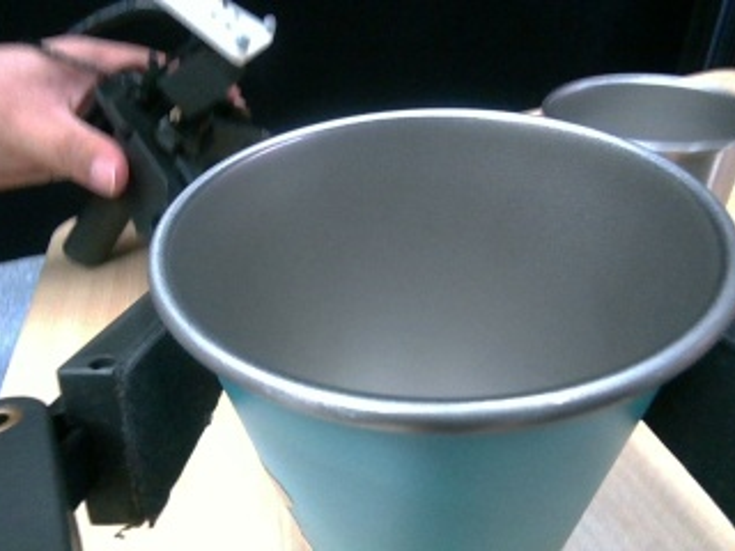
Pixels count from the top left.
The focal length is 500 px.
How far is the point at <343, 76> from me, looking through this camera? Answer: The camera is 109.0 cm from the point at <343, 76>.
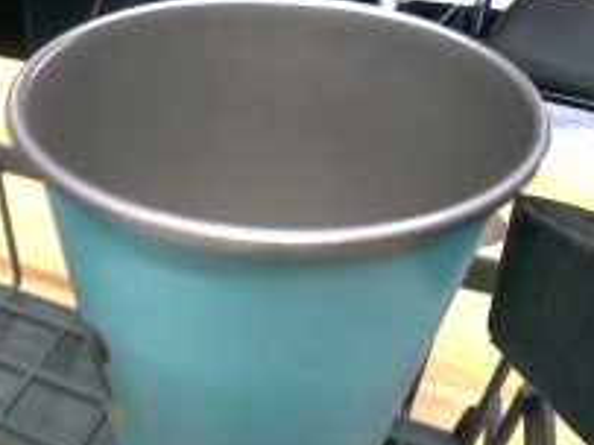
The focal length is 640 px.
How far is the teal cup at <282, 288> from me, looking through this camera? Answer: The camera is 8.3 cm from the teal cup at <282, 288>.
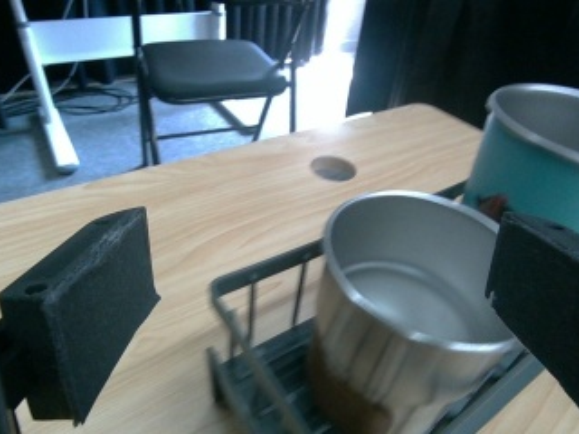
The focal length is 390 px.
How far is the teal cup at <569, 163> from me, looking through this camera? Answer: The camera is 15.5 cm from the teal cup at <569, 163>.
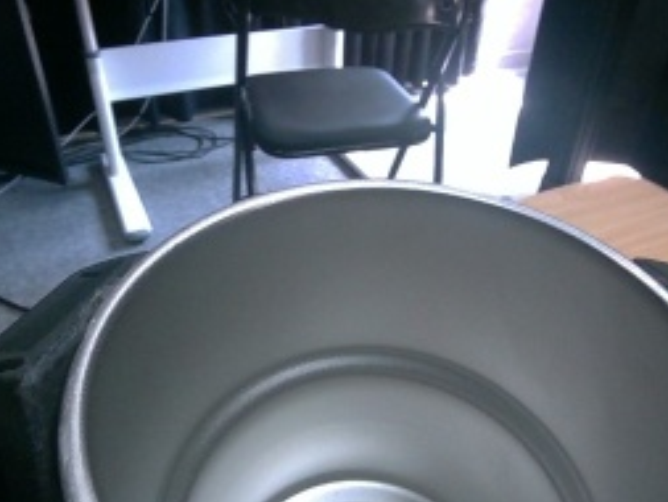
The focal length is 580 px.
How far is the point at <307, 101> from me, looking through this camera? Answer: The camera is 122.1 cm from the point at <307, 101>.
